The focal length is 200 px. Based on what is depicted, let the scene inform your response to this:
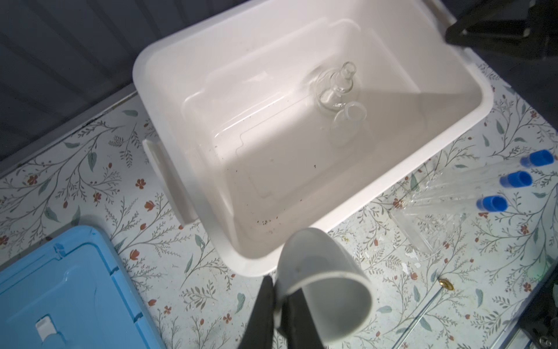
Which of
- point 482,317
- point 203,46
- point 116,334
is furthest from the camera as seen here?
point 482,317

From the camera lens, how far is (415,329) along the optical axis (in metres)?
0.316

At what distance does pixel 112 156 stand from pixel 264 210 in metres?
0.283

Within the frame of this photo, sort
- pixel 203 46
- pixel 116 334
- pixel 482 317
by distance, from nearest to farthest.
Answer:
1. pixel 203 46
2. pixel 116 334
3. pixel 482 317

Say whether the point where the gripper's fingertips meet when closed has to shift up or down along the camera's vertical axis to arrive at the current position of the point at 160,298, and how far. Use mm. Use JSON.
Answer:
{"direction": "down", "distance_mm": 129}

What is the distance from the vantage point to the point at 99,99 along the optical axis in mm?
382

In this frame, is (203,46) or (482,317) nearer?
(203,46)

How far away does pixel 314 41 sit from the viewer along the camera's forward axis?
31.3 centimetres

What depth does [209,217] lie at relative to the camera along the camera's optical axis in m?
0.168

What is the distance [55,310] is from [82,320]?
0.043 metres

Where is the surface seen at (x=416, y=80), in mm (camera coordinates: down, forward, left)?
(-117, 262, -183)

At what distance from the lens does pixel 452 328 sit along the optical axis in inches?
12.60

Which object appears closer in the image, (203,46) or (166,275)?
(203,46)

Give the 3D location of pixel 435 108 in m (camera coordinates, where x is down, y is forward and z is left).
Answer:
(-0.076, 0.240, -0.192)

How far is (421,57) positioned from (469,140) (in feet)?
0.853

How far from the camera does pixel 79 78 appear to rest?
33.5 centimetres

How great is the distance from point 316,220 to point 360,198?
46mm

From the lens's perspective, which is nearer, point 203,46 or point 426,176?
point 203,46

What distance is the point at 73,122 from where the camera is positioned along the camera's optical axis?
364 mm

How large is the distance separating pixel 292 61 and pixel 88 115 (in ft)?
1.277

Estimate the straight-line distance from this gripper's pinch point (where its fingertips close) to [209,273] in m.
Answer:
0.267

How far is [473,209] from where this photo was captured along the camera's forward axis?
0.217 meters

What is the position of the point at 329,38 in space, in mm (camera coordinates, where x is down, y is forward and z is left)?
(-214, 329, -84)

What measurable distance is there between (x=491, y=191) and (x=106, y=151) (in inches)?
22.19

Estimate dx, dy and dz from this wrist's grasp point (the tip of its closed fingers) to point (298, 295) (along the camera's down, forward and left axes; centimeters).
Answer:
(-0.6, -1.6, -0.9)

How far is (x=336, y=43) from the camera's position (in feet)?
1.123

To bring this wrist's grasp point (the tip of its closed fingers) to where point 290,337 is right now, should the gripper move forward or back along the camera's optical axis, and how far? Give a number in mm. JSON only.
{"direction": "back", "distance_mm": 29}
